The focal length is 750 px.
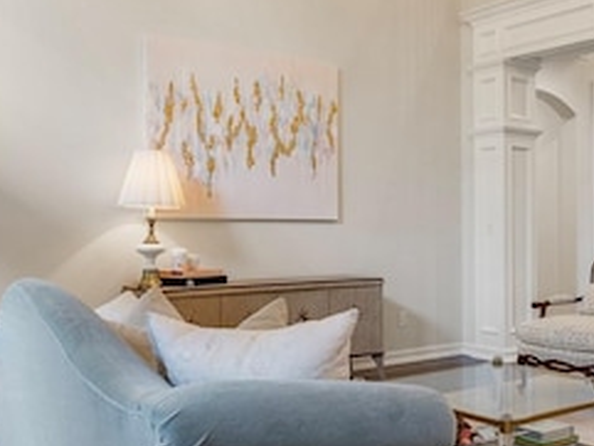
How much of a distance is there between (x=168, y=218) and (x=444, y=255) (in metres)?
2.38

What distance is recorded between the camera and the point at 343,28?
19.1 ft

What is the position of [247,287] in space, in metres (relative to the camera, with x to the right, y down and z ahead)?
(-0.27, 0.40, 4.83)

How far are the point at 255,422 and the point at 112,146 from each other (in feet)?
12.3

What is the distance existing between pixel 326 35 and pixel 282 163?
3.50ft

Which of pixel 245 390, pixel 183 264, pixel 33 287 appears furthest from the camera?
pixel 183 264

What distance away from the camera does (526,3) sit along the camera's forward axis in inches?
227

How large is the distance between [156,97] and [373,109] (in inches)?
67.5

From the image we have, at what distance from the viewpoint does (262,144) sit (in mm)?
5435

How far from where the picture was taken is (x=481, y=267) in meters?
6.26

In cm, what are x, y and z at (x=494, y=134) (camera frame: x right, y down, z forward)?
(166, -74, 611)

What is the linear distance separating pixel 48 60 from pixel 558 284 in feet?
16.8

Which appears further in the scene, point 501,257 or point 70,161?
point 501,257

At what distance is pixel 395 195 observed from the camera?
6.04 metres

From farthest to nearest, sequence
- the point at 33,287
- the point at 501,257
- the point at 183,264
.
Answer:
1. the point at 501,257
2. the point at 183,264
3. the point at 33,287

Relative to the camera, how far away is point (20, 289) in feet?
6.84

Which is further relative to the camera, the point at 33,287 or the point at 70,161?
the point at 70,161

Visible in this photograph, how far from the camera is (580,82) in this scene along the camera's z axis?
7453 millimetres

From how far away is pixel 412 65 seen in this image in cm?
613

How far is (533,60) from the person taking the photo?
19.6 ft

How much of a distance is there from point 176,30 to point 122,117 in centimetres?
69

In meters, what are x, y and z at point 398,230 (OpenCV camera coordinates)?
(0.84, 0.06, 6.04)

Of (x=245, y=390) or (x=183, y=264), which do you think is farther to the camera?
(x=183, y=264)
